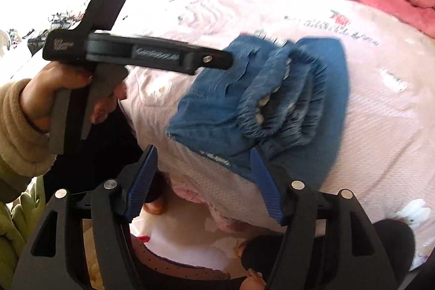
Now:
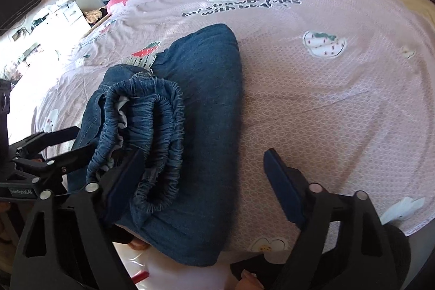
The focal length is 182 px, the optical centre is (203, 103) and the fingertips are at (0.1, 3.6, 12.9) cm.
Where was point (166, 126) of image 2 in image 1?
[313, 89]
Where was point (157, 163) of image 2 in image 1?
[303, 111]
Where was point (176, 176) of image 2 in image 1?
[316, 123]
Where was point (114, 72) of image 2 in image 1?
[252, 39]
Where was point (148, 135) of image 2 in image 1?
[300, 89]
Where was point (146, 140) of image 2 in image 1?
[298, 92]
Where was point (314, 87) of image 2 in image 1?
[385, 103]
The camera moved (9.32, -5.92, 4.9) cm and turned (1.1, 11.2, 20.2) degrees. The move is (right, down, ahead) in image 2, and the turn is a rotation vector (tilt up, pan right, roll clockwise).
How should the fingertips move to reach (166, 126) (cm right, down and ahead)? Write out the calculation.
In image 1: (313, 89)
Lens distortion: too large to triangulate
Estimated depth ~ 12.4 cm
Right of the camera = (x - centre x) * depth / focal length = (166 - 203) * 12.4 / 182 = -2.5 cm
Down from the camera = (y - centre y) * depth / focal length = (126 - 103) * 12.4 / 182 = 1.6 cm
Offset = (right, down, depth) - fingertips = (-2.5, 1.6, 12.4) - (0.1, 3.6, 12.9) = (-2.6, -2.0, -0.5) cm
Between the fingers? no
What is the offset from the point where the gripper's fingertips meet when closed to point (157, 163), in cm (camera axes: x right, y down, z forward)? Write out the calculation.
In image 1: (303, 111)
Lens distortion: too large to triangulate
Estimated depth ~ 11.7 cm
Right of the camera ~ -3.2 cm
Down from the camera ~ 4.1 cm
Offset = (right, down, depth) - fingertips = (-3.2, 4.1, 11.7) - (0.1, 3.6, 12.9) = (-3.3, 0.5, -1.2) cm
Between the fingers? maybe
